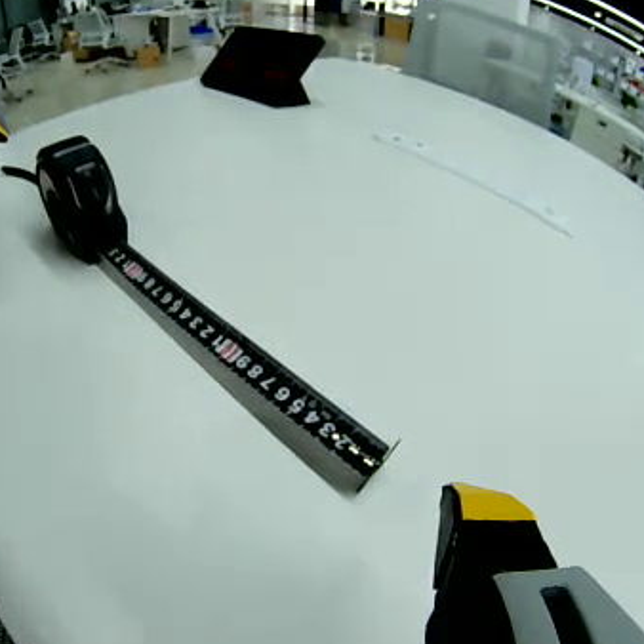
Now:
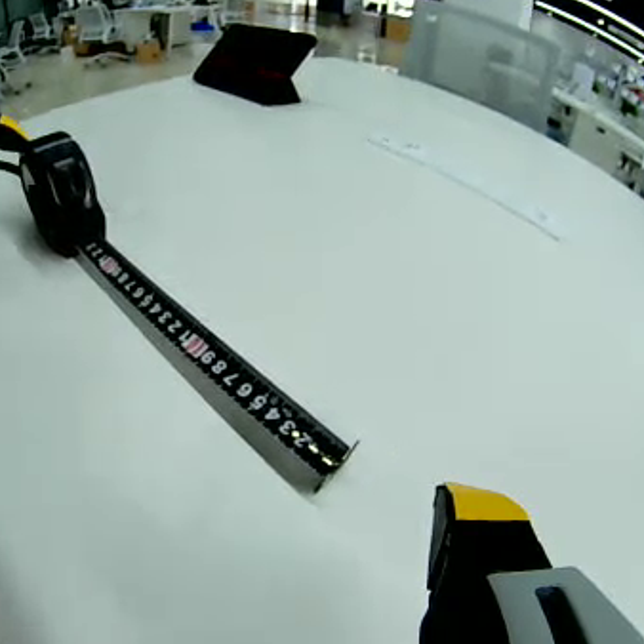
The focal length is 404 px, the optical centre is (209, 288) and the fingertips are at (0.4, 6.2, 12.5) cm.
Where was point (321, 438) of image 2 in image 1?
[361, 439]
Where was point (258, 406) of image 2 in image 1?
[296, 410]
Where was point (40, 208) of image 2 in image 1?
[59, 214]
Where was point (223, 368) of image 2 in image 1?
[260, 373]
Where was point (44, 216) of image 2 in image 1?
[63, 221]
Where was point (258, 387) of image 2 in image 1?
[295, 391]
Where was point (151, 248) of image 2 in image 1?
[174, 252]
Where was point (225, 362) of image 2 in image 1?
[261, 367]
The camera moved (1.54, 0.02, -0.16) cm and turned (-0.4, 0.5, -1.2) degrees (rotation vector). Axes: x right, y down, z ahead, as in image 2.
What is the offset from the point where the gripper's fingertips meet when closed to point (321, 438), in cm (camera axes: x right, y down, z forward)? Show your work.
In image 1: (361, 439)
Lens distortion: too large to triangulate
Estimated depth ≈ 17.4 cm
Right of the camera ≈ 5.2 cm
Down from the camera ≈ 7.0 cm
From the fingertips = (right, down, depth) − fingertips = (5.2, 7.0, 17.4) − (0.4, 6.2, 12.5) = (4.8, 0.8, 4.9) cm
Between the fingers? no
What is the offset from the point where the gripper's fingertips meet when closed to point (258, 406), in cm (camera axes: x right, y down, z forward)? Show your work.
In image 1: (296, 410)
Lens distortion: small
Without the rotation = (296, 410) rotated by (0.4, -0.5, 1.2) degrees = (290, 408)
Shift in x = 290 − 258 = 32 px
Pixels from centre = 290 − 209 = 81 px
Depth = (focal length × move right − pixels from centre × move ahead) ÷ shift = (404 × 1.54 − 81 × (-0.16)) ÷ 32 = (622.16 − (-12.96)) ÷ 32 = 635.12 ÷ 32 = 19.8 cm
Right of the camera ≈ 2.5 cm
Down from the camera ≈ 6.0 cm
From the fingertips = (right, down, depth) − fingertips = (2.5, 6.0, 19.8) − (0.4, 6.2, 12.5) = (2.1, -0.2, 7.3) cm
Between the fingers? no
